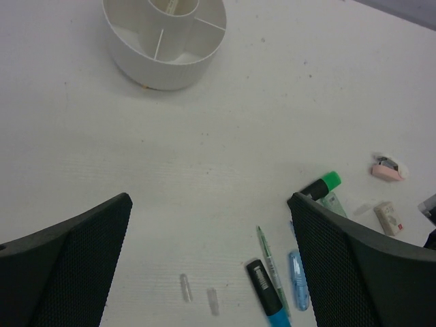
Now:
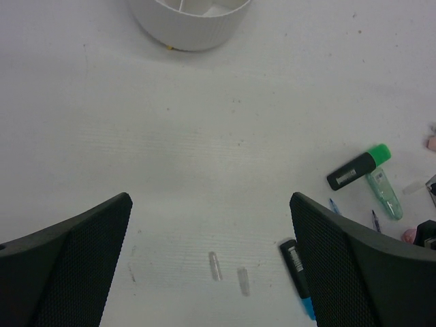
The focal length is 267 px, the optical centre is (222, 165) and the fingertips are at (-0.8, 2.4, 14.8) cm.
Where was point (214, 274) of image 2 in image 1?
[185, 295]
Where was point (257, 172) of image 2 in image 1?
[224, 198]
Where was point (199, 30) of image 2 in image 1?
[172, 75]
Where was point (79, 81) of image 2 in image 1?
[60, 115]
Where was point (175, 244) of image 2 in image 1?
[147, 268]
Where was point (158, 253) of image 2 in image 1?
[131, 276]
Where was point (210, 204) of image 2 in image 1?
[181, 228]
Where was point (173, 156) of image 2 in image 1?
[146, 184]
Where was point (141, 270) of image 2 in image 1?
[113, 295]
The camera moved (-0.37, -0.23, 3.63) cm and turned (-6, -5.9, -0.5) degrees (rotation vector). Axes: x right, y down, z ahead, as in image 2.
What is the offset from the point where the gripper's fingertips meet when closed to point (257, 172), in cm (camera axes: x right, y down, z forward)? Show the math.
In image 1: (224, 198)
Lens distortion: small
Without the rotation = (224, 198) rotated by (6, 5.9, 0.5) degrees = (251, 170)
Parallax in x = 251 - 257 = -6 px, too small to triangulate
Depth ≈ 35.6 cm
Right of the camera = (x - centre x) × depth / focal length = (257 - 222) × 35.6 / 267 = 4.7 cm
Down from the camera = (y - centre y) × depth / focal length = (172 - 165) × 35.6 / 267 = 0.9 cm
From the fingertips = (right, down, depth) - fingertips = (4.7, 0.9, 35.6) - (-0.8, 2.4, 14.8) = (5.5, -1.5, 20.8) cm
Would closing now pinch that exact spot? no
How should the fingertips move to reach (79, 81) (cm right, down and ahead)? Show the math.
In image 1: (60, 115)
Lens distortion: small, but the shift is too small to rely on once the turn is undone
Depth ≈ 31.4 cm
Right of the camera ≈ -17.1 cm
Down from the camera ≈ -10.0 cm
From the fingertips = (right, down, depth) - fingertips = (-17.1, -10.0, 31.4) - (-0.8, 2.4, 14.8) = (-16.3, -12.4, 16.6) cm
Would closing now pinch that exact spot? no
